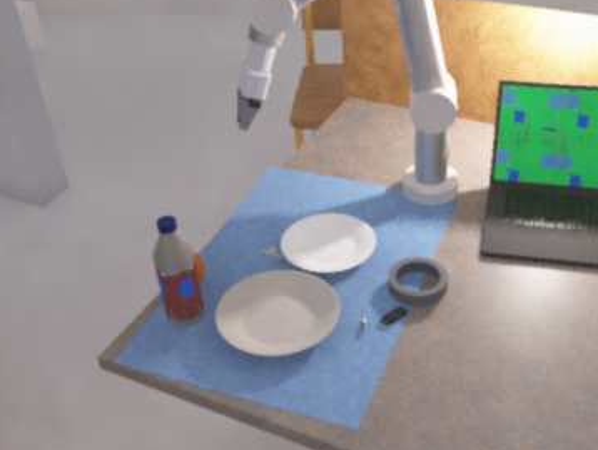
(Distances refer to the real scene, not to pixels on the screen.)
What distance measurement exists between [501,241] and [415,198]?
20.1 centimetres

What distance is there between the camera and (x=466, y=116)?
70.14 inches

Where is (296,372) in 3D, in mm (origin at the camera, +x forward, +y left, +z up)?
(1213, 4, -224)

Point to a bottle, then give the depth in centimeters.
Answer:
(177, 275), 124.4 centimeters

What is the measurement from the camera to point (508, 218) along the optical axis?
1462mm

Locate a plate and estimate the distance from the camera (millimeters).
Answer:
[328, 243], 1454 millimeters

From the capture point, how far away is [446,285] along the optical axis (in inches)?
52.01

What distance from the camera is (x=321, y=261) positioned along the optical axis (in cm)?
141.3

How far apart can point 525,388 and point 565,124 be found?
57.0 centimetres

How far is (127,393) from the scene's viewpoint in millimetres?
2264

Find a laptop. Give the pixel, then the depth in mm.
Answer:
[583,176], 1506 mm

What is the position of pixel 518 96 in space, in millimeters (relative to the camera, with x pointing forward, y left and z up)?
(1494, -415, 243)

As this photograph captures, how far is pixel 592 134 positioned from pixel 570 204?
13.8 centimetres

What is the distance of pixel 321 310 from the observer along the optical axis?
1305 mm

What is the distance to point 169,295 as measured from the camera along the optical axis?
127.1cm

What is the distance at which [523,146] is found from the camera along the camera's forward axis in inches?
59.82
